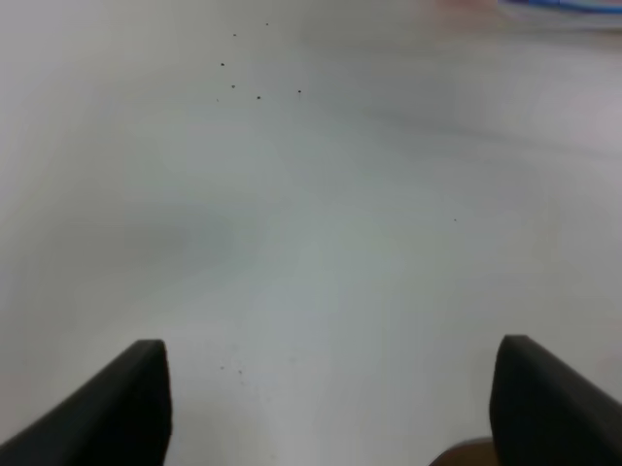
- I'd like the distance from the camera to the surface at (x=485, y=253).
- Roughly 40.9 cm
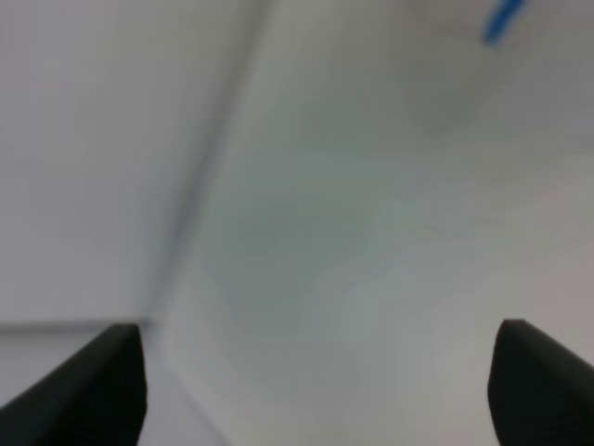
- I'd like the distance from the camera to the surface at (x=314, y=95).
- Roughly 55.2 cm
